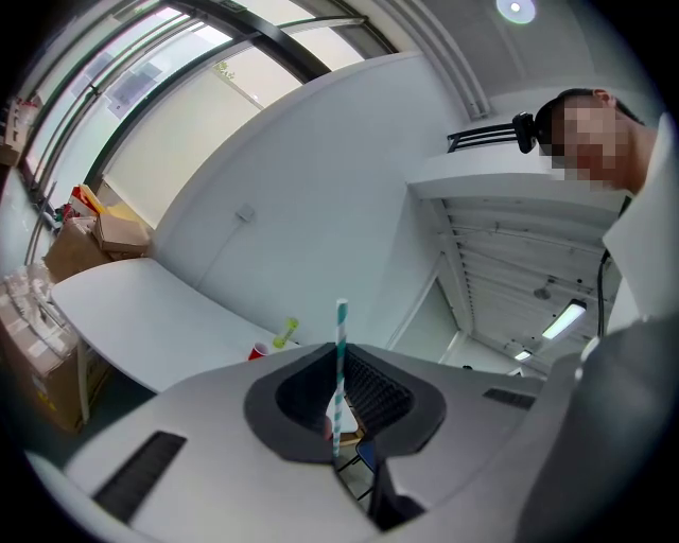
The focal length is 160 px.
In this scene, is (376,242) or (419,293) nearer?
(376,242)

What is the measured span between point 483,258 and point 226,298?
9.059ft

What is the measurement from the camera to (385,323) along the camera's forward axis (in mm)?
1655

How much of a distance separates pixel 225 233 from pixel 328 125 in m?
0.952

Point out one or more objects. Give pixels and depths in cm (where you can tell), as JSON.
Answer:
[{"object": "cup", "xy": [259, 351], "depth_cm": 55.6}, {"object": "straw", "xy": [342, 329]}]

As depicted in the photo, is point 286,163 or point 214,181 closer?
point 214,181

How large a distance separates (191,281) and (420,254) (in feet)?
6.573

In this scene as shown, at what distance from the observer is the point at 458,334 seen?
13.629 feet

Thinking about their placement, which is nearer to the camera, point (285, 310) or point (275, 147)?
point (275, 147)

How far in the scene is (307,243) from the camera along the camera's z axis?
1007 millimetres

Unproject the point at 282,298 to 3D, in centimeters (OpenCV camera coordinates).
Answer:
(-36.8, 18.5, 101.0)

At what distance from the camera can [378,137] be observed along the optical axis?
1.055 metres

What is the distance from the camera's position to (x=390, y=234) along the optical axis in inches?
53.61

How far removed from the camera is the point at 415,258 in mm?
1639

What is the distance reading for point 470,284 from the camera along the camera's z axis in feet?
8.024

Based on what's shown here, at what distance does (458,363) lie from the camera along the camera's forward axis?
13.187 feet

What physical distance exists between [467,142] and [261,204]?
2365 mm

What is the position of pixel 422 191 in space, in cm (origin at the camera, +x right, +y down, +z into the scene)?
(78.1, -73.8, 130.2)
